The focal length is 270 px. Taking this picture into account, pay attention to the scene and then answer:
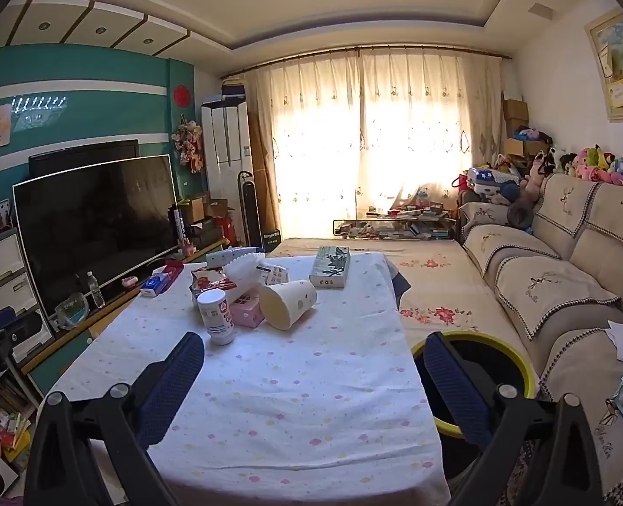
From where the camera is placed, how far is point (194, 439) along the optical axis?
225 mm

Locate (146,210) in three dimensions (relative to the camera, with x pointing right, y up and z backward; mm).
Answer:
(-1327, 348, -1845)

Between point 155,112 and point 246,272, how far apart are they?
2505mm

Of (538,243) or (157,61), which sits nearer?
(538,243)

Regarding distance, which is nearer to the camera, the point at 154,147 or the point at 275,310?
the point at 275,310

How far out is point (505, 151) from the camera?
2044 millimetres

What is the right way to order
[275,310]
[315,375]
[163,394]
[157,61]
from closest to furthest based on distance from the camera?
1. [163,394]
2. [315,375]
3. [275,310]
4. [157,61]

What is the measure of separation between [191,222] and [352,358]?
220.4 cm

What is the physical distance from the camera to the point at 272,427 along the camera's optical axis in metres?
0.25

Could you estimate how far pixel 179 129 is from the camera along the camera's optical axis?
89.34 inches

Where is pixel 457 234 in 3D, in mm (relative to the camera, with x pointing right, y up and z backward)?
(1426, 186, -2326)

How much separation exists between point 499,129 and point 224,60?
3162 millimetres

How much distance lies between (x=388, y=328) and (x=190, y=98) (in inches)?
120.73

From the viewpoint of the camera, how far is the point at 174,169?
232.4 cm

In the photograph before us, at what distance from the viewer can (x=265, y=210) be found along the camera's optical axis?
302.1 centimetres

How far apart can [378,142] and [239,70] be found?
6.483 feet

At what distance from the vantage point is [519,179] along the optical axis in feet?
5.94

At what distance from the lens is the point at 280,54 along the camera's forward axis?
8.031 feet

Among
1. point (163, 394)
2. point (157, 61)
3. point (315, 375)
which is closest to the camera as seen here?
point (163, 394)

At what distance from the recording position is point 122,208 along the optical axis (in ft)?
5.30

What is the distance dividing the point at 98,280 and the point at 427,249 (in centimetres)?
261.5

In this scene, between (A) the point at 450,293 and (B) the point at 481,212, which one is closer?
(A) the point at 450,293

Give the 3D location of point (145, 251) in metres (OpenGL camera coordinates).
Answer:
(-1.329, 0.019, -1.839)
